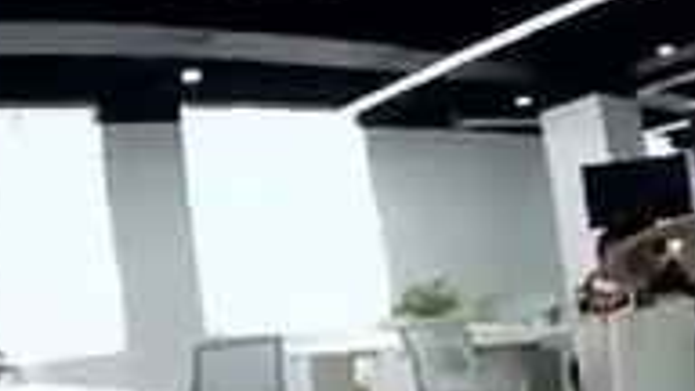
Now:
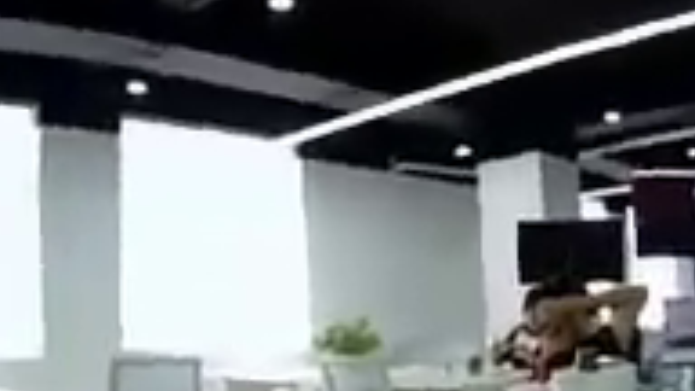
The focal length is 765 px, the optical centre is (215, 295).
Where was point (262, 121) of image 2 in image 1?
[321, 93]
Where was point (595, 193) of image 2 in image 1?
[659, 129]
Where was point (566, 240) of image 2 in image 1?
[632, 180]
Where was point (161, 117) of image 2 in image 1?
[220, 102]
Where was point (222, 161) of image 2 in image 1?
[286, 137]
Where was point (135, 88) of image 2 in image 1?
[190, 76]
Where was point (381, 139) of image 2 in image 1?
[441, 98]
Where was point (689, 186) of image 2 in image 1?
out of view
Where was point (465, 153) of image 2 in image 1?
[525, 103]
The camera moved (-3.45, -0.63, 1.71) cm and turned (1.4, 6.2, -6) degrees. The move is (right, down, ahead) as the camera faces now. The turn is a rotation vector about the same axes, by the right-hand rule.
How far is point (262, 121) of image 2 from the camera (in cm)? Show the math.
In image 1: (321, 93)
Lens distortion: small
With the camera's turn undone = (321, 93) rotated by (-1.4, -6.2, 6) degrees = (256, 123)
Parallax in x = 256 − 262 = -6 px, too small to triangulate
Estimated depth ≈ 598.0 cm
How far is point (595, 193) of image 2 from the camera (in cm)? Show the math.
In image 1: (659, 129)
Lens distortion: too large to triangulate
Estimated depth ≈ 610.6 cm
